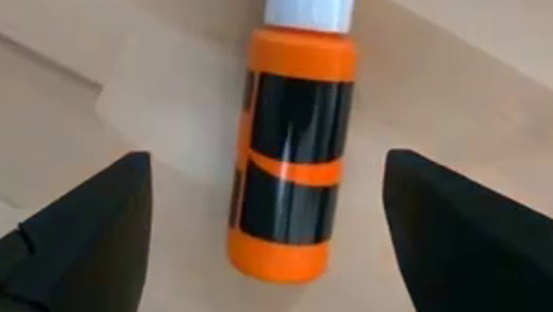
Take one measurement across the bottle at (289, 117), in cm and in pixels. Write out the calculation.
Real size ≈ 3.1 cm
Opposite edges: (243, 112), (346, 125)
Size in pixels = √((346 − 243)² + (125 − 112)²) = 104 px
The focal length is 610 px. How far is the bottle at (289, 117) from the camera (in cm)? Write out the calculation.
Distance = focal length × real size / size in pixels = 610 × 3.1 / 104 = 18.2 cm
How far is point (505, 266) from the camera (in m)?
0.071
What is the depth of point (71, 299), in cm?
6.3
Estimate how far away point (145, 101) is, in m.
0.212
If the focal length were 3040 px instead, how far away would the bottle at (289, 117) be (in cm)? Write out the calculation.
Distance = focal length × real size / size in pixels = 3040 × 3.1 / 104 = 90.6 cm
